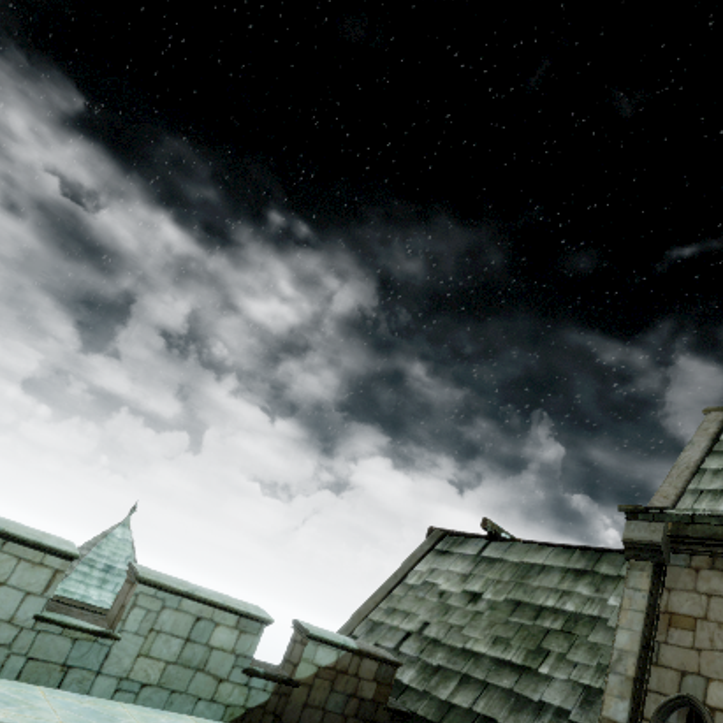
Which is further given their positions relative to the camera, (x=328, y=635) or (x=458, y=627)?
(x=458, y=627)

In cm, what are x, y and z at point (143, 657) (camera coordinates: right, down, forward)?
(-313, 435, 816)

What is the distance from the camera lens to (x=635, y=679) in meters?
6.92

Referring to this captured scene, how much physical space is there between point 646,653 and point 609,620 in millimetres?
3594

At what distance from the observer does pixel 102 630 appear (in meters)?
7.93

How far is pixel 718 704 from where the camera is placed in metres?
6.12

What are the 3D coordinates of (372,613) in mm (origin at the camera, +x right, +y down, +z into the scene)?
(328, 6875, 14572)

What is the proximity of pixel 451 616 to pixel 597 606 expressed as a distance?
3.58 metres

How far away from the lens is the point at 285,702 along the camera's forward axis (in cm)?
921

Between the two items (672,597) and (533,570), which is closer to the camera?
(672,597)

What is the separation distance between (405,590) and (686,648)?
9039 millimetres

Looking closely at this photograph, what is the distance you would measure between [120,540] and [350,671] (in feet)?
104

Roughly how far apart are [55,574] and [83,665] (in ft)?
4.34

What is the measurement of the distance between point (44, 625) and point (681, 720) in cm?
940

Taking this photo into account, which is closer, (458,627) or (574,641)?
(574,641)

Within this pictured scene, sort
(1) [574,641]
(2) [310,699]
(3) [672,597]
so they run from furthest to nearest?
1. (1) [574,641]
2. (2) [310,699]
3. (3) [672,597]

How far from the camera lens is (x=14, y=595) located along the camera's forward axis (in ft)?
24.6

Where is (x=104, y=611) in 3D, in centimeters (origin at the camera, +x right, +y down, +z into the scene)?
(-1523, 1531, 3442)

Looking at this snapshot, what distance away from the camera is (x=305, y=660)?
9.56m

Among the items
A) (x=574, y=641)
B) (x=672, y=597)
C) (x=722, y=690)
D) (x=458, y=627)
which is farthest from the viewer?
(x=458, y=627)

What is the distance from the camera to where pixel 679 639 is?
689 cm

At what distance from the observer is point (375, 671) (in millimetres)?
10321

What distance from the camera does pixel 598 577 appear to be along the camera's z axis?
38.2 ft
